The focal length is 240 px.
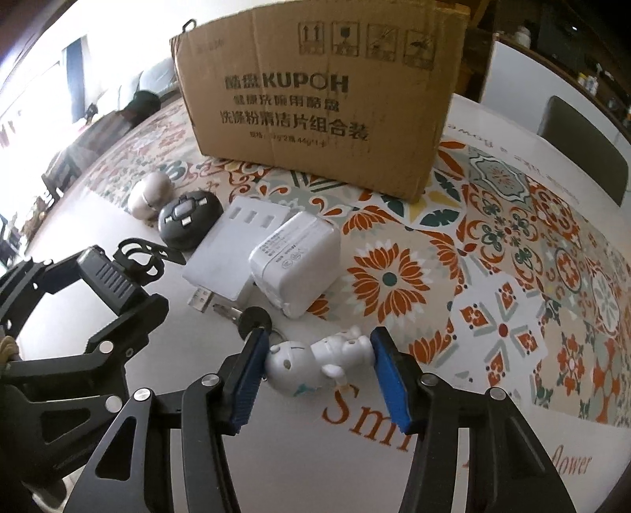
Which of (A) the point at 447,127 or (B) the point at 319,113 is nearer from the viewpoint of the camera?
(B) the point at 319,113

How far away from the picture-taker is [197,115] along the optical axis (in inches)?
7.04

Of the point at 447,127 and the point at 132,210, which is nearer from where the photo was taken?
the point at 132,210

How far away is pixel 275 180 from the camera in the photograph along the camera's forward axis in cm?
20.5

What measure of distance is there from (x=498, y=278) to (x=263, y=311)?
0.17 metres

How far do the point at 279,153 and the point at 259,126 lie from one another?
1.20 inches

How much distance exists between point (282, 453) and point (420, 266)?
0.14 meters

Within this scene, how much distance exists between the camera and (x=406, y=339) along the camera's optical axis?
0.429ft

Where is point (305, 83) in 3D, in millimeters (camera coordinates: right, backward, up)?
(-9, -126, 124)

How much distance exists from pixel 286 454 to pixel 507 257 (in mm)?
210

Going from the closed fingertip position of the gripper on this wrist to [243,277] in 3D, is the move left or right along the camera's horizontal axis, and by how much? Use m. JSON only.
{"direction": "left", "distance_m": 0.045}

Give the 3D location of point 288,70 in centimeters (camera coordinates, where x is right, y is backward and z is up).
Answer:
(-2.1, -12.0, 13.4)

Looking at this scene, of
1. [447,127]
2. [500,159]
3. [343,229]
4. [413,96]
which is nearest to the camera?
[413,96]

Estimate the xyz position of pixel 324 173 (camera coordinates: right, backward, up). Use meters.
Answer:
(0.004, -0.192, 0.082)

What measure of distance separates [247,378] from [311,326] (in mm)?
63

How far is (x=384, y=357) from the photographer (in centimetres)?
9.1

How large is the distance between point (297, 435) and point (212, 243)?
128mm

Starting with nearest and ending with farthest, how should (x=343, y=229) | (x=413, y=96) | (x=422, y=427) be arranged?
(x=422, y=427) < (x=413, y=96) < (x=343, y=229)

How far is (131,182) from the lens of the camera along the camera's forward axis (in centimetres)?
23.8

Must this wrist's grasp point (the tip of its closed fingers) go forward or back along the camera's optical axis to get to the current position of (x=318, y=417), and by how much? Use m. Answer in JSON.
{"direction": "back", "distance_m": 0.018}

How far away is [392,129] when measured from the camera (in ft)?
0.44

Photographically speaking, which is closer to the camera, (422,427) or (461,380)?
(422,427)

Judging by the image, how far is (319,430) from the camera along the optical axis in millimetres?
108

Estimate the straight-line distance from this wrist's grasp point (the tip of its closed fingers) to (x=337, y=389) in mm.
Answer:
29

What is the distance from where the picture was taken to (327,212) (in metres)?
0.18

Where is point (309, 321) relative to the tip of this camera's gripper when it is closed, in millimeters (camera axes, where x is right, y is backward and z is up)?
(-7, -10, 8)

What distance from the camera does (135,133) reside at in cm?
34.8
